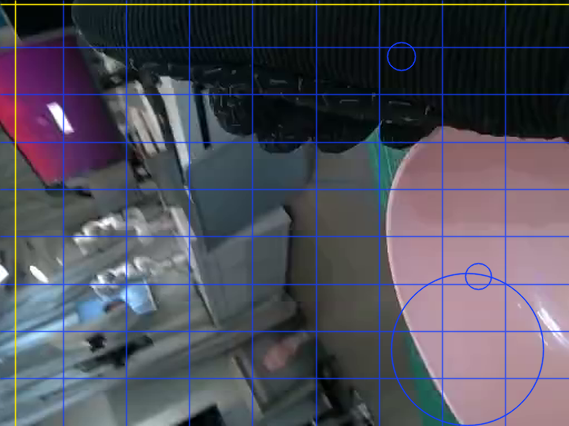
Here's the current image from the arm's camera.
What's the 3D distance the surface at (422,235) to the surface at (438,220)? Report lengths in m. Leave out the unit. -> 0.012
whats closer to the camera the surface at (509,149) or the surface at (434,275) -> surface at (509,149)
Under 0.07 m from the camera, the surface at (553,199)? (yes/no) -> No
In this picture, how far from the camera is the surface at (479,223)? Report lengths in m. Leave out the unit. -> 0.190
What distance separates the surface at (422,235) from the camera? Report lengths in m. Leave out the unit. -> 0.206
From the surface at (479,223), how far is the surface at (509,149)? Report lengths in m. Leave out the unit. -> 0.046
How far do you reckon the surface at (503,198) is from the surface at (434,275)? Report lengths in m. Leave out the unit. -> 0.055
